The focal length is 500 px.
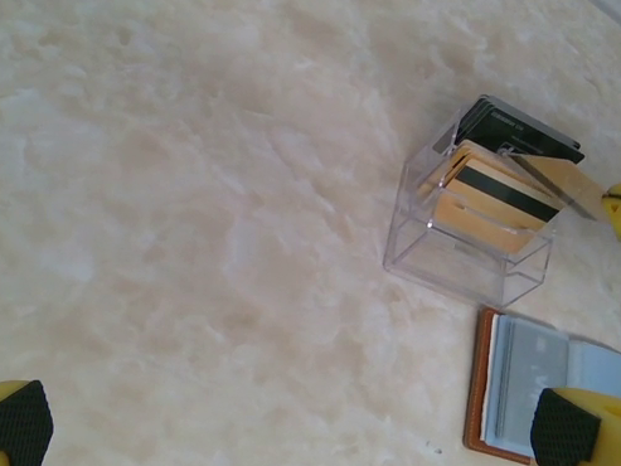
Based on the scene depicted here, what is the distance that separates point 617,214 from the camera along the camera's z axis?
0.28 m

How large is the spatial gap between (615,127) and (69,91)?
1.706 feet

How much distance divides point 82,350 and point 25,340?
3.0cm

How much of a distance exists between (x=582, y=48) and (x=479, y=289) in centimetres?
32.9

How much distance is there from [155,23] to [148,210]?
0.14 meters

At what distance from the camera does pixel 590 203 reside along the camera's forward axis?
30.3 cm

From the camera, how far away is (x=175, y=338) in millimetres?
296

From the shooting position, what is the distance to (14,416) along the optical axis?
82mm

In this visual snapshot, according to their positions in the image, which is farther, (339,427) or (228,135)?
(228,135)

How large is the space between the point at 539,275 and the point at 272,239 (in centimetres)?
23.8

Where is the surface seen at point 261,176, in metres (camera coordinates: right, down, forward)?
(-0.035, -0.040, 0.348)

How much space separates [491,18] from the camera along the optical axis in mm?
496

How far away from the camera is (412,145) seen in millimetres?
411

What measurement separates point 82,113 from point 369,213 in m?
0.21

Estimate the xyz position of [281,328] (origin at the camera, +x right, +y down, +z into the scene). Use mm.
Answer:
(-19, 62, 324)

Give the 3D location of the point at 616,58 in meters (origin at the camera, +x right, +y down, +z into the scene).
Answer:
(0.342, -0.195, 0.562)

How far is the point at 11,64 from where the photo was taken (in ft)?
0.98

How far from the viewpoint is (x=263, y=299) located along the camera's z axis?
32.5 cm

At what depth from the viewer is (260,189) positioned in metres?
0.34

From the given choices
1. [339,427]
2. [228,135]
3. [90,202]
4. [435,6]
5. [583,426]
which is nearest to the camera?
[583,426]

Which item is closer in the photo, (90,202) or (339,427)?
(90,202)

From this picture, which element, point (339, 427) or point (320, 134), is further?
point (320, 134)

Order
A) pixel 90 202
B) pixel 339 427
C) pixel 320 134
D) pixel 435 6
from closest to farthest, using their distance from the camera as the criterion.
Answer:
pixel 90 202 → pixel 339 427 → pixel 320 134 → pixel 435 6
